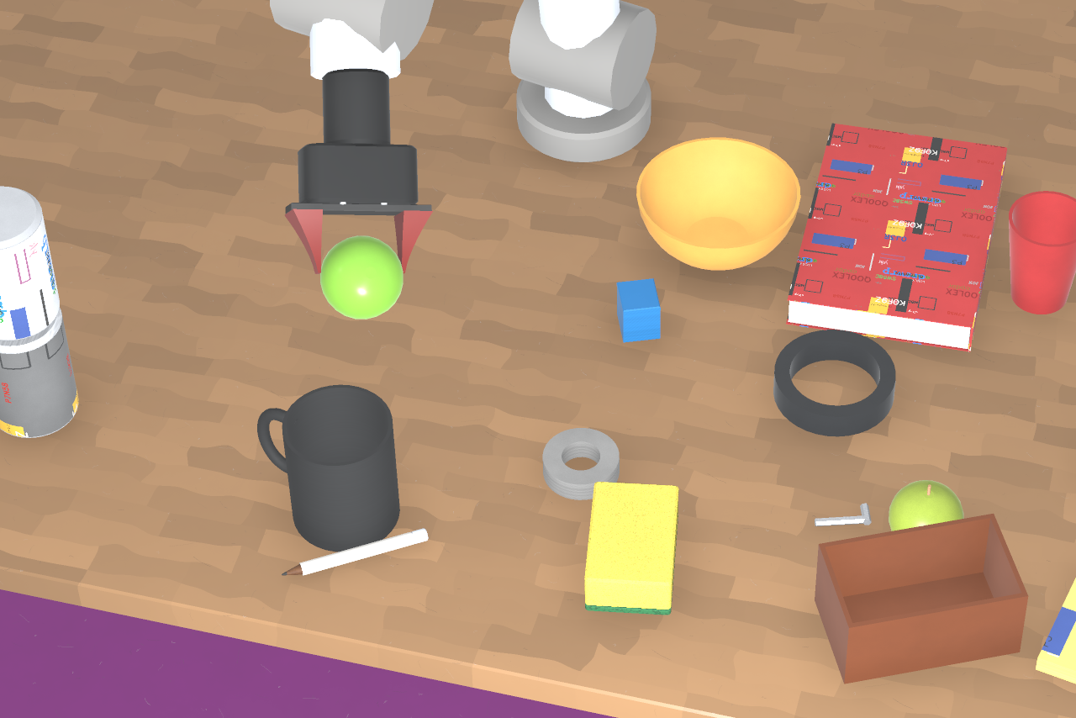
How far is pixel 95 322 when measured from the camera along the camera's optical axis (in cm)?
256.5

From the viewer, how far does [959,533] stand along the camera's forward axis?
230.1 cm

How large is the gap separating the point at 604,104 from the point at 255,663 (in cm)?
90.7

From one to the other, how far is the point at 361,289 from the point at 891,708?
1.746 feet

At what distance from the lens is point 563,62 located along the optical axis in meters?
2.632

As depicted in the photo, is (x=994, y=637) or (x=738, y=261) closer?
(x=994, y=637)

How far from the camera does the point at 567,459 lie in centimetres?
243.6

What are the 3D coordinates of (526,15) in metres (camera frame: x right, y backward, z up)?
(-0.010, -2.639, 0.309)

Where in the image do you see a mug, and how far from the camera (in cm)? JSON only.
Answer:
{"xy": [340, 489], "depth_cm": 232.1}

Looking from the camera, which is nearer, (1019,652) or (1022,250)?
(1019,652)

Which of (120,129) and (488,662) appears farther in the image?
(120,129)

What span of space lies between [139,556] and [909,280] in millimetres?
701

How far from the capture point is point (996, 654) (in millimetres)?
2285

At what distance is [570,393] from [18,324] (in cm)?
46.6

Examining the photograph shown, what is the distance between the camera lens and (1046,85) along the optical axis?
9.043ft

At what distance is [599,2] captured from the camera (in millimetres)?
2585

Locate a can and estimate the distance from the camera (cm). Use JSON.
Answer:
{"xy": [37, 383], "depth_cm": 242.3}

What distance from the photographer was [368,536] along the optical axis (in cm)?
237.0

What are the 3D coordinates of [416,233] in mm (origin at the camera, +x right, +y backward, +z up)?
(-99, -2387, 102)
